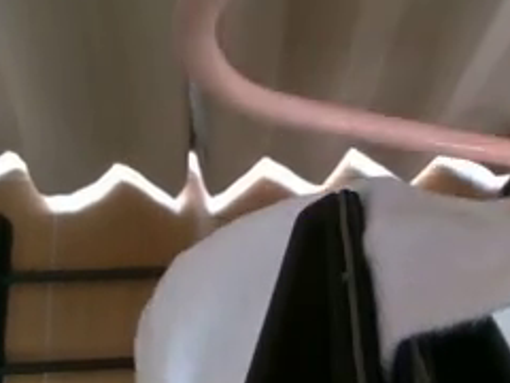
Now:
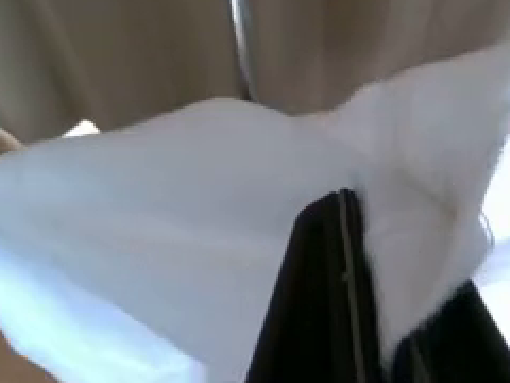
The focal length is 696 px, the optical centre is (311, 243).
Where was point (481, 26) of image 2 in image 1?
[443, 71]
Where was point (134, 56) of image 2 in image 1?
[76, 78]
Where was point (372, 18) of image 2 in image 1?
[337, 52]
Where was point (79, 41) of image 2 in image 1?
[16, 55]
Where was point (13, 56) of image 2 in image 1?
out of view
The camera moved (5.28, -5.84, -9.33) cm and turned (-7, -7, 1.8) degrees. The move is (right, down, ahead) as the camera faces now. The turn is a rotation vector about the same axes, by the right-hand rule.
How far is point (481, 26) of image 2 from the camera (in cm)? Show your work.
In image 1: (443, 71)
Lens distortion: small
Without the rotation = (443, 71) rotated by (7, 7, -1.8) degrees = (534, -36)
Parallax in y = -36 - 26 = -62 px
Pixels from centre = -36 - 243 = -279 px
Depth = (focal length * move down - pixels from centre * move ahead) / parallax = (696 * (-5.84) - (-279) * (-9.33)) / (-62) = (-4064.64 - 2603.07) / (-62) = -6667.71 / (-62) = 107.5 cm
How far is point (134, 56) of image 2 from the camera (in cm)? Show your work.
In image 1: (76, 78)
Lens distortion: small
Without the rotation = (76, 78) rotated by (7, 7, -1.8) degrees = (154, -1)
Parallax in y = -1 - 56 = -57 px
Pixels from centre = -1 - 243 = -244 px
Depth = (focal length * move down - pixels from centre * move ahead) / parallax = (696 * (-5.84) - (-244) * (-9.33)) / (-57) = (-4064.64 - 2276.52) / (-57) = -6341.16 / (-57) = 111.2 cm
